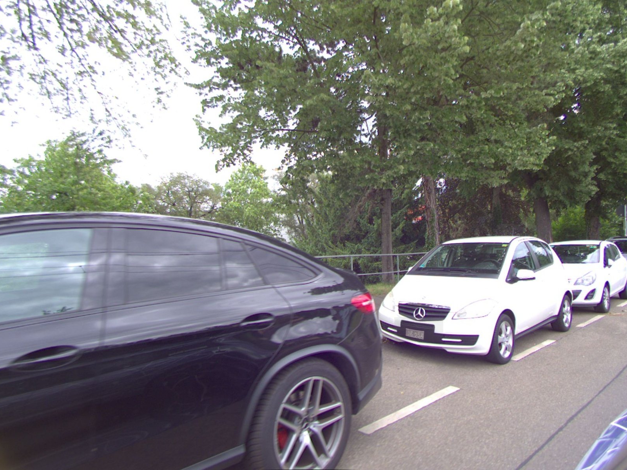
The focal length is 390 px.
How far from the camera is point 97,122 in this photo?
6.03m

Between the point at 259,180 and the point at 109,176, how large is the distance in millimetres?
17069

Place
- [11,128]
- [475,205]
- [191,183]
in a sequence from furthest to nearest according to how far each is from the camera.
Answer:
[191,183], [475,205], [11,128]

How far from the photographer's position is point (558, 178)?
1902 centimetres

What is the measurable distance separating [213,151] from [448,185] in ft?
80.3

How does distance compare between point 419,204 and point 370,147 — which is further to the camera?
point 419,204

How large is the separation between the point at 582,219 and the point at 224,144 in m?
28.1

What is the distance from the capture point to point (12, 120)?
885 centimetres

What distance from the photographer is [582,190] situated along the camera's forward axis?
1803 cm

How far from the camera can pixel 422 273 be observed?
5.82m

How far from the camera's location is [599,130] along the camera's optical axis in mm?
15686

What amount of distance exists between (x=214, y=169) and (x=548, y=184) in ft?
50.3

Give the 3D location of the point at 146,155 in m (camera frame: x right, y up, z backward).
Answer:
(-4.19, 1.92, -9.71)

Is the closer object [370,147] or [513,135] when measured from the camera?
[370,147]

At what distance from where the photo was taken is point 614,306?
851 centimetres

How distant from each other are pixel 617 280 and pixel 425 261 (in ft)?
17.3

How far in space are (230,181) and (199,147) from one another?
118 ft

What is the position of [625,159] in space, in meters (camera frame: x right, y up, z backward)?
(15.34, 3.60, -19.22)

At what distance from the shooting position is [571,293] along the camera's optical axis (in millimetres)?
6754

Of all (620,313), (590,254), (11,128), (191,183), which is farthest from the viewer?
(191,183)

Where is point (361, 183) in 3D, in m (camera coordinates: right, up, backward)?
(0.96, 1.01, -7.91)

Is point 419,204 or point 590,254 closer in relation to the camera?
point 590,254

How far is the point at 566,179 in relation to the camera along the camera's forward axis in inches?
696
